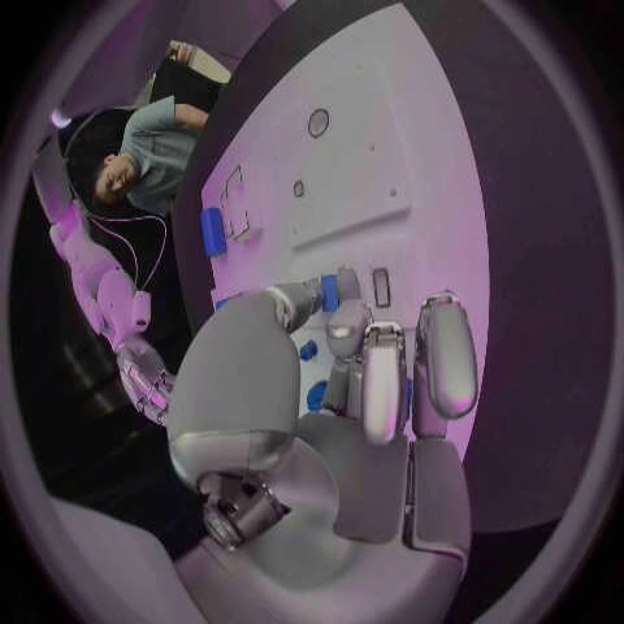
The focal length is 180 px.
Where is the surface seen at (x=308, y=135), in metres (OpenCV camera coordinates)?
(-0.004, -0.127, 0.127)

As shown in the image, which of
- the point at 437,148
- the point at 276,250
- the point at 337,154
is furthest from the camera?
the point at 276,250

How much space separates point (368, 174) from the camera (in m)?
0.109

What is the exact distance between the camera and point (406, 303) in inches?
4.56

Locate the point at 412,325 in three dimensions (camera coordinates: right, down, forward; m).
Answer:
(0.072, 0.008, 0.116)

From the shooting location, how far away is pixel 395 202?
10.4 centimetres

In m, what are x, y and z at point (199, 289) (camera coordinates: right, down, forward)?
(-0.286, -0.047, 0.387)

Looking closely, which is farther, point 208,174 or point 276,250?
point 208,174

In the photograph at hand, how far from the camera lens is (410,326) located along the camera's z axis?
117 mm

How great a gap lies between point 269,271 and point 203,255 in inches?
9.51

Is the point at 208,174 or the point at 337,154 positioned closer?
the point at 337,154

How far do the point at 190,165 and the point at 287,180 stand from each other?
395mm

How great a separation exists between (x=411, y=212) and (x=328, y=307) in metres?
0.084

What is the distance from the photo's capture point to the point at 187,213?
0.369m

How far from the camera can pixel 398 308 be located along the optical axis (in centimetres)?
12.0

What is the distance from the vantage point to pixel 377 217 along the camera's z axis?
114mm

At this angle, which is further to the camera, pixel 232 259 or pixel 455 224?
pixel 232 259

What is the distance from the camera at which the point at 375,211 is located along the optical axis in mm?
113

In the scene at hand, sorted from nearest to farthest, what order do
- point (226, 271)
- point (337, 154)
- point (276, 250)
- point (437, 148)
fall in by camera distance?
point (437, 148) → point (337, 154) → point (276, 250) → point (226, 271)

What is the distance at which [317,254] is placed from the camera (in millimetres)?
158

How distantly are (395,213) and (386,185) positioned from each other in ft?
0.057

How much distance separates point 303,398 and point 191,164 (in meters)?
0.497

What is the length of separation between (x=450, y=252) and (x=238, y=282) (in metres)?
0.256
